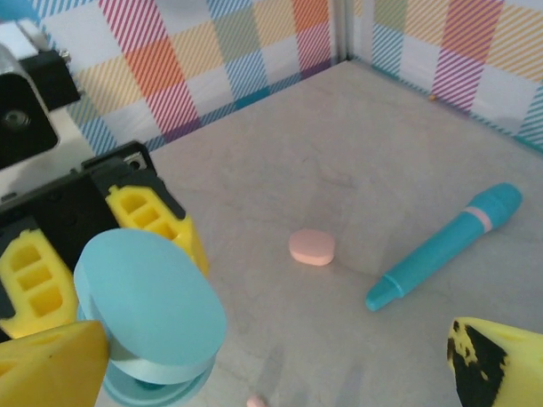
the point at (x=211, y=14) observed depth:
26in.
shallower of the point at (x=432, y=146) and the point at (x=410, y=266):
The point at (x=410, y=266).
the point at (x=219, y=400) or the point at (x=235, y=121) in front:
The point at (x=219, y=400).
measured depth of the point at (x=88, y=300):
4in.
